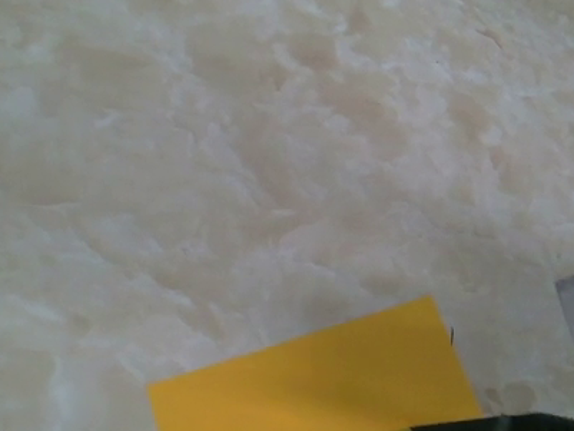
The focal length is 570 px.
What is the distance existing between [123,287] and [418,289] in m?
0.184

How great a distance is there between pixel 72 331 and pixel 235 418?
9.5cm

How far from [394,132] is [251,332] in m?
0.186

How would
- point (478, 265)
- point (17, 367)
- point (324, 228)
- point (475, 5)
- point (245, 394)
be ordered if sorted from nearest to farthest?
point (17, 367), point (245, 394), point (324, 228), point (478, 265), point (475, 5)

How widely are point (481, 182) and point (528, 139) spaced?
0.073m

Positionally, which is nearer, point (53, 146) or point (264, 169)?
point (53, 146)

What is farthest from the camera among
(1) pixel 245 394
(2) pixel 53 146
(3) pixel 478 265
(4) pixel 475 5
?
(4) pixel 475 5

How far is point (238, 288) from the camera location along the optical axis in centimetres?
32.0

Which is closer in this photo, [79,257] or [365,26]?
[79,257]

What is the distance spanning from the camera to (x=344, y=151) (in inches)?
15.26

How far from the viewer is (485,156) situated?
17.04 inches

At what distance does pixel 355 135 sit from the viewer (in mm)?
396

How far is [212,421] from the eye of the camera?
11.22 inches

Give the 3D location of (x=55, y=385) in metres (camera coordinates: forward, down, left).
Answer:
(0.267, 0.083, 0.113)

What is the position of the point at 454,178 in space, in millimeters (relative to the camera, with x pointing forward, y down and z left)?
(412, -26, -121)

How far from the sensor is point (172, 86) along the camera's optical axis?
361 mm

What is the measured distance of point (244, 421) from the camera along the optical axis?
0.290 metres

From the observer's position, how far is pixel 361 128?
401 mm

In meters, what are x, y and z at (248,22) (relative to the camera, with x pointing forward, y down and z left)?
(0.406, -0.135, 0.027)

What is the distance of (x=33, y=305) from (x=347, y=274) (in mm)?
179

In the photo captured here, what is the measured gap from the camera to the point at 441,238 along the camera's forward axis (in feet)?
1.264

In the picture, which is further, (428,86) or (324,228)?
(428,86)

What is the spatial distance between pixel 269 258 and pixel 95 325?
106 mm
